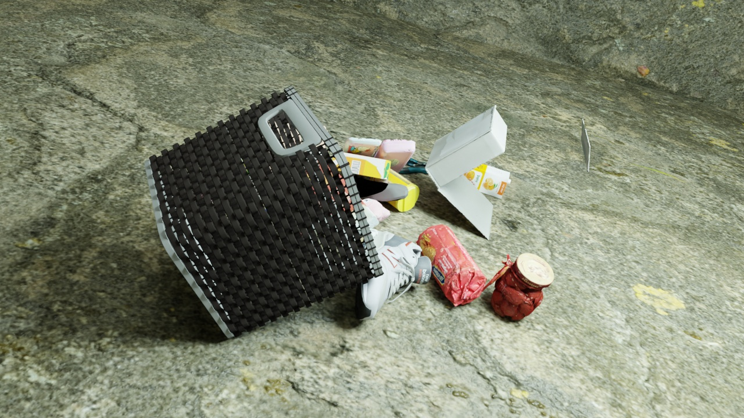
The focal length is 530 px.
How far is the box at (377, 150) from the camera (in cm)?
121.1
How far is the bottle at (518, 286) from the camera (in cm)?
94.1
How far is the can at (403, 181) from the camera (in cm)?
119.0
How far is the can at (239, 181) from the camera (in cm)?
109.0
